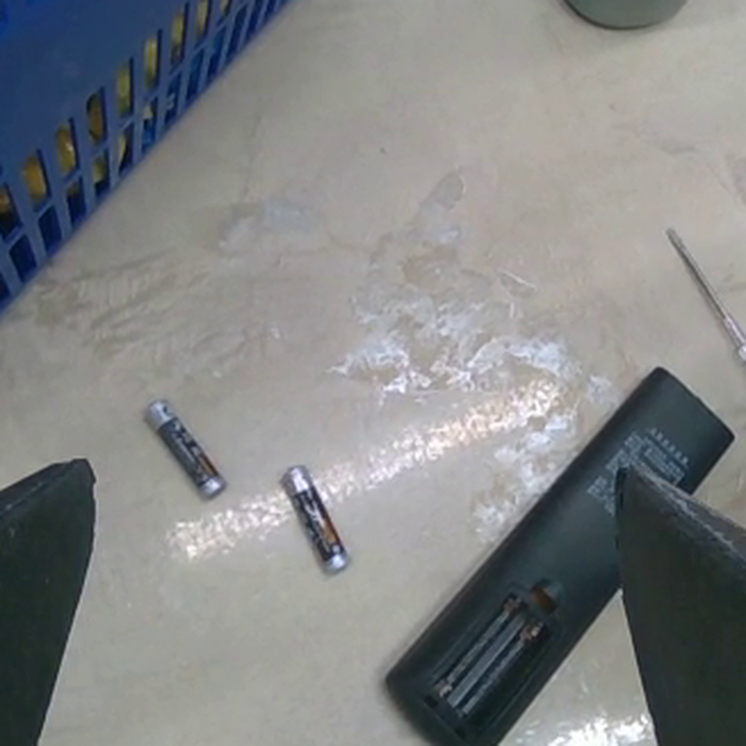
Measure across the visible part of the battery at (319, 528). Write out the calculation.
True size ≈ 4.4 cm
Edge pixels: (289, 468), (340, 570)
Size in pixels = √((340 - 289)² + (570 - 468)²) = 114 px
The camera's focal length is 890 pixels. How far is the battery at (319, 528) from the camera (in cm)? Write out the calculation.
Depth = focal length × true size / size in pixels = 890 × 4.4 / 114 = 34.4 cm
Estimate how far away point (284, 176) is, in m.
0.401
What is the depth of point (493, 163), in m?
0.428
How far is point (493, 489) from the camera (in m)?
0.369
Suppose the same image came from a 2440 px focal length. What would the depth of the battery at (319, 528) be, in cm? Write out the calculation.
Depth = focal length × true size / size in pixels = 2440 × 4.4 / 114 = 94.2 cm
